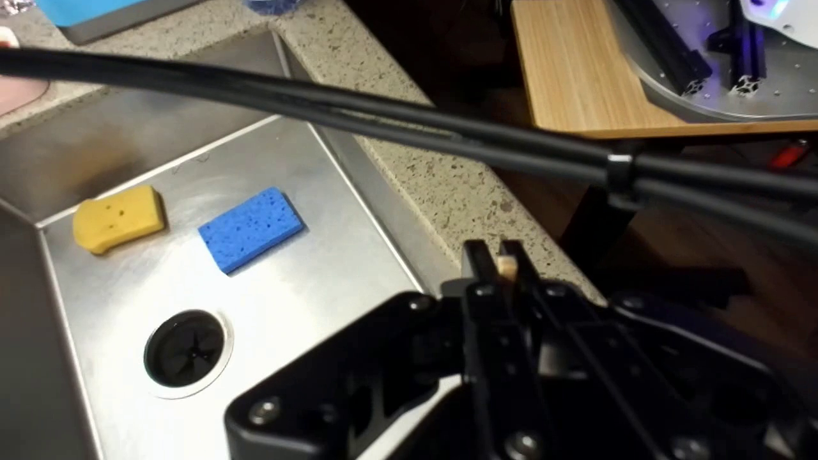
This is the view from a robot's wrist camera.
> How far does the blue sponge at pixel [250, 230] extend at its longest?
around 11.3 cm
> Which is closer to where the photo was taken from, the chopstick or the yellow sponge at pixel [120, 218]?
the chopstick
> How distant is the chopstick at pixel [507, 268] from the blue sponge at pixel [250, 230]?
around 48.7 cm
